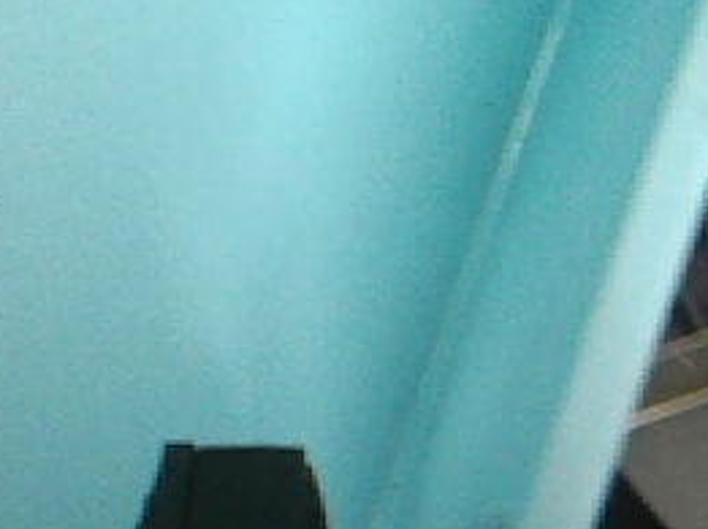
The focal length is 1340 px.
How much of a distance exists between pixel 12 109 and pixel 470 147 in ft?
0.18

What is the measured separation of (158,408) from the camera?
6.51 inches

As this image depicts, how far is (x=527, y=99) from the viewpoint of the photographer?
163 millimetres

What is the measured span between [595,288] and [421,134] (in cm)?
6.6

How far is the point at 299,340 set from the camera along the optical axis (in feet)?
0.54

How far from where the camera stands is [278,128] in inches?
6.36

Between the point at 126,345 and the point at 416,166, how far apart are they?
4.1cm

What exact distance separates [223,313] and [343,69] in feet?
0.11

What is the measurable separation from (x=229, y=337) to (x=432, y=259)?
26mm

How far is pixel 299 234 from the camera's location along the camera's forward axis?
0.16 m

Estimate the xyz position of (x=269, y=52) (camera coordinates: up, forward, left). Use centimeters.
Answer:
(2.6, 16.2, 1.0)

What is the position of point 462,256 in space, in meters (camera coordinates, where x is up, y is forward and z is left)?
(0.001, 0.162, -0.013)

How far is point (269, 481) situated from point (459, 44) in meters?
0.08

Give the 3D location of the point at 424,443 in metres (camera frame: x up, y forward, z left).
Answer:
(-0.020, 0.149, -0.008)

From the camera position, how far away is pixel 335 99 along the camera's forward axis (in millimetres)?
162

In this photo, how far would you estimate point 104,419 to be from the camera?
16.5cm

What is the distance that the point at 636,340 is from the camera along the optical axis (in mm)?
94

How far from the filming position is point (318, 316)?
163mm
